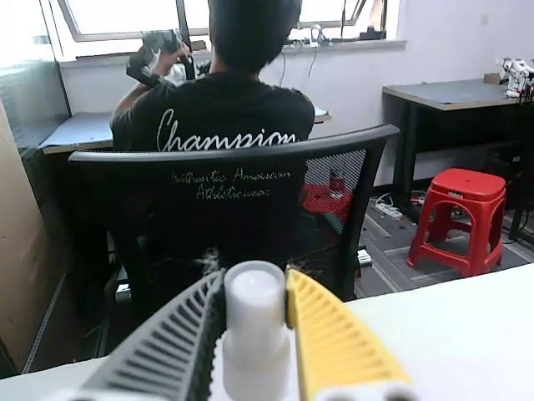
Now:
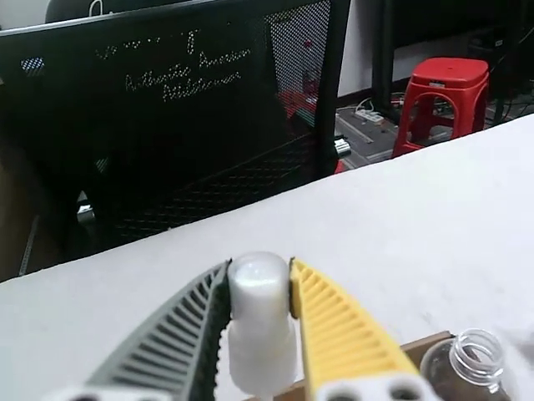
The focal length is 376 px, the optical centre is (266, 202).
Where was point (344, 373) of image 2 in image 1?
on the gripper
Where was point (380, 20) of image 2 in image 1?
[405, 126]
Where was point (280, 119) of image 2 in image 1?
[305, 228]
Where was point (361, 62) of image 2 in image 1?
[384, 160]
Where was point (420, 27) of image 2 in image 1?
[442, 137]
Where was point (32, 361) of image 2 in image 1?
out of view
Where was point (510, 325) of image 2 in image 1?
out of view
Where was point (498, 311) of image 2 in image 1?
out of view
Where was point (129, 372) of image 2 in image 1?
on the gripper
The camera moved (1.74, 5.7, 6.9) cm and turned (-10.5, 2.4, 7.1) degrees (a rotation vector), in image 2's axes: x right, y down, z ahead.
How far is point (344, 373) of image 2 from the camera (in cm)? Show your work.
Match in image 1: it moves with the camera, so can't triangulate
Depth by eye ≈ 8.3 cm
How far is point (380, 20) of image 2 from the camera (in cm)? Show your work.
Match in image 1: (405, 126)
Lens distortion: small
Without the rotation = (405, 126) rotated by (10.5, -2.4, -7.1) degrees = (380, 36)
Disparity in y = 36 - 20 = 16 px
Pixels from centre = 36 - 202 = -166 px
Depth = (focal length × move down - pixels from centre × move ahead) / disparity = (376 × 5.7 - (-166) × 6.9) / 16 = (2143.2 - (-1145.4)) / 16 = 3288.6 / 16 = 205.5 cm
